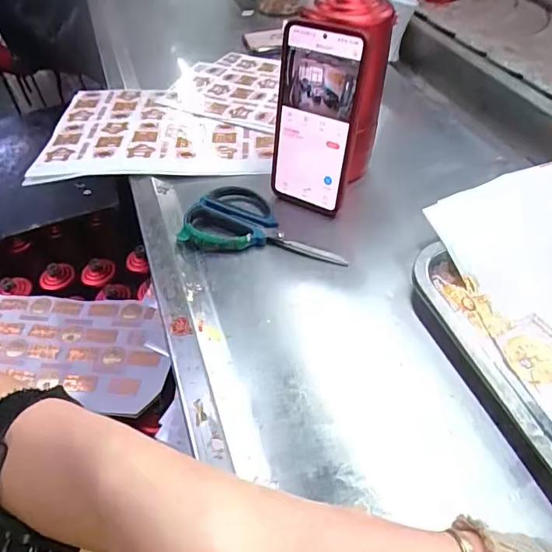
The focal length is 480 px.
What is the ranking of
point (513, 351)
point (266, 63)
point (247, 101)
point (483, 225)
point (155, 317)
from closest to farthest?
point (513, 351), point (483, 225), point (247, 101), point (266, 63), point (155, 317)

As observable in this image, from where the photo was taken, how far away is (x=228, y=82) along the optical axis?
28.04 inches

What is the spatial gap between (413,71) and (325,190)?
1.422 ft

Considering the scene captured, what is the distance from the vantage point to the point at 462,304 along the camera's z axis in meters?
0.398

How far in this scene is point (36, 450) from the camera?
7.99 inches

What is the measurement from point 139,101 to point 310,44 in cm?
32.1

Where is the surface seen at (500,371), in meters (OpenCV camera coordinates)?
(0.161, 0.068, 0.345)

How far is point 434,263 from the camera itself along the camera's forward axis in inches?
16.34

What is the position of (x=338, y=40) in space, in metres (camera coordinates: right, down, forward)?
(0.054, -0.204, 0.416)

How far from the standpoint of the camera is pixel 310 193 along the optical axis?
493mm

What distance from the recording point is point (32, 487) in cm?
20.3

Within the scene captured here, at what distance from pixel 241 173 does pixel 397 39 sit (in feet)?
1.410

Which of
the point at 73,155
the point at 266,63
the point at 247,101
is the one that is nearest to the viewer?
the point at 73,155

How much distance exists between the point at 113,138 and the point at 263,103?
0.208 metres

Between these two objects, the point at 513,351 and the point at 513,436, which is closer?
the point at 513,436

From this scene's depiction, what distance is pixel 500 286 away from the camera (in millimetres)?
403

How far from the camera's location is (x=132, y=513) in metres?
0.160

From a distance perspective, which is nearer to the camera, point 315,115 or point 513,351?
point 513,351

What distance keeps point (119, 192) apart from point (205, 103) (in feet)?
1.900

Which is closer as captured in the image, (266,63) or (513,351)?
(513,351)

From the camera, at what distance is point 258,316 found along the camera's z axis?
0.407 metres

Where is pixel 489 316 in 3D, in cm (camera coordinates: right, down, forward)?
(17.3, 3.3, 39.0)

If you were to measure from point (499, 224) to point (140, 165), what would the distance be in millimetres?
382
